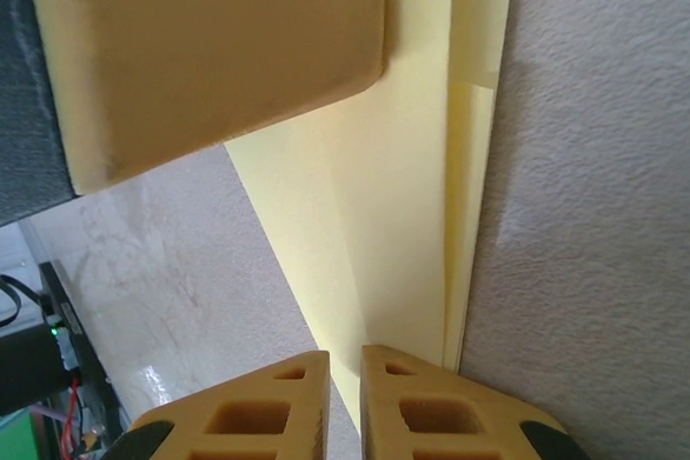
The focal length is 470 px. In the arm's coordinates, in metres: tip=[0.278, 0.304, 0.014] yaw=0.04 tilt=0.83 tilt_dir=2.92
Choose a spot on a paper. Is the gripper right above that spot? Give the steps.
Paper: pixel (364, 195)
Where the gripper would land: (362, 361)
Offset right in the picture ~ 0.002 m
Offset up in the picture ~ 0.037 m
Picture right, in the arm's axes = (cos(yaw), sin(yaw)) = (cos(0.04), sin(0.04)) = (0.999, 0.040)
Picture up, in the arm's axes = (-sin(yaw), cos(yaw)) = (-0.040, 0.999)
Move = offset right * picture right + offset up * picture up = 0.002 * (0.999, 0.040) + 0.037 * (-0.040, 0.999) = (0.001, 0.037) m
Goal = tip + move = (0.278, 0.304) + (0.001, 0.037) = (0.279, 0.341) m
Length of the move = sqrt(0.001**2 + 0.037**2) = 0.037 m
Lined up (within 0.02 m)? 0.037 >= 0.02, so no
